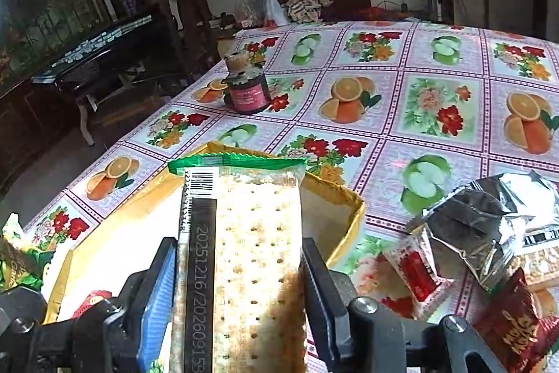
### Can I get the width of the small jar at (248, 93)?
56 mm

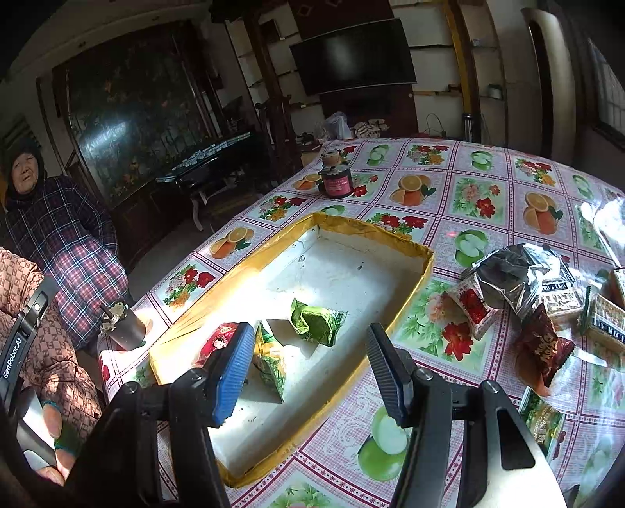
### Can I get the width of the green pea packet at (315, 323)?
49 mm

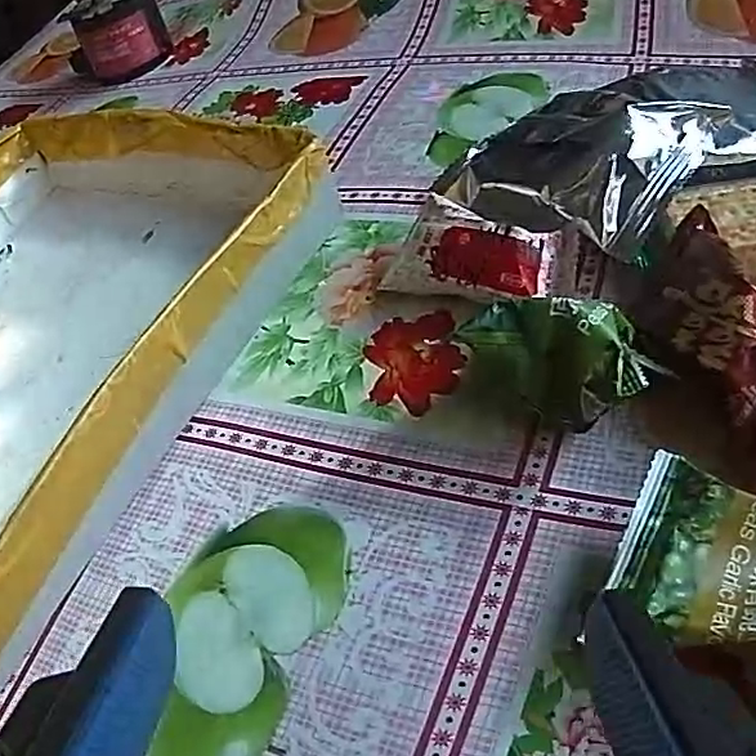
### Can I get the width of the green snack pack at (563, 350)?
38 mm

